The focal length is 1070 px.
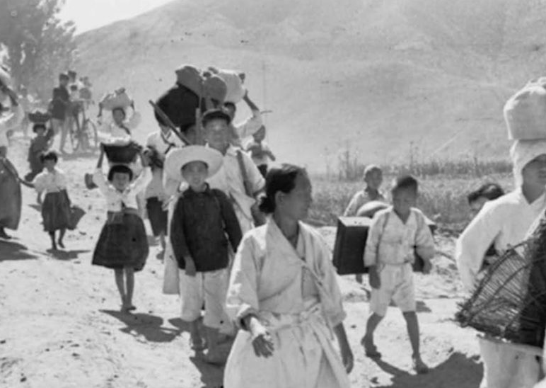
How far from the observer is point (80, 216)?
13.7 metres

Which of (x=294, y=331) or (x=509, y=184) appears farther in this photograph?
(x=509, y=184)

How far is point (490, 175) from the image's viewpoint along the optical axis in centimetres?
2487

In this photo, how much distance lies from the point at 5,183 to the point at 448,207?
315 inches

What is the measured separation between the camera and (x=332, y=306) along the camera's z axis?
5052mm

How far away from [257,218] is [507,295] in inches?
138

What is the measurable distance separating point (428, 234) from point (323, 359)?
3494mm

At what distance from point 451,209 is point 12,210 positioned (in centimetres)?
792

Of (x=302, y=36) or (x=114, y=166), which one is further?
(x=302, y=36)

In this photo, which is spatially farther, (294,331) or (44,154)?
(44,154)

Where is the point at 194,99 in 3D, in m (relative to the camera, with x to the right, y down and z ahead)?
(-0.62, -0.74, 8.39)

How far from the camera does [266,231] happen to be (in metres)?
5.04

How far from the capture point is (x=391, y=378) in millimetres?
8009

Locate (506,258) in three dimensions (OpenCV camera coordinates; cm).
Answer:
(102, 28, 466)

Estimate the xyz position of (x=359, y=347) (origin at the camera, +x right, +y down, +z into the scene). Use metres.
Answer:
(0.71, 1.26, 8.79)

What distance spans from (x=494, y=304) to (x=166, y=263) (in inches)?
161

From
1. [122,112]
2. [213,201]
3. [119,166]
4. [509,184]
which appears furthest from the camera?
[509,184]

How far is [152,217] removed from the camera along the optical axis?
495 inches

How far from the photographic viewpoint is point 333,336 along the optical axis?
17.4 feet

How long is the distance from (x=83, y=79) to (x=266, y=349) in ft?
88.5

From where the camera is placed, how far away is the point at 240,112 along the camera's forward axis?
42.8m

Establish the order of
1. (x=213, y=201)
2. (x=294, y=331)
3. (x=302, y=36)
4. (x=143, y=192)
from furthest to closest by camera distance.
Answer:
(x=302, y=36) > (x=143, y=192) > (x=213, y=201) > (x=294, y=331)

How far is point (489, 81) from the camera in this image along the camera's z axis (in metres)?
52.2
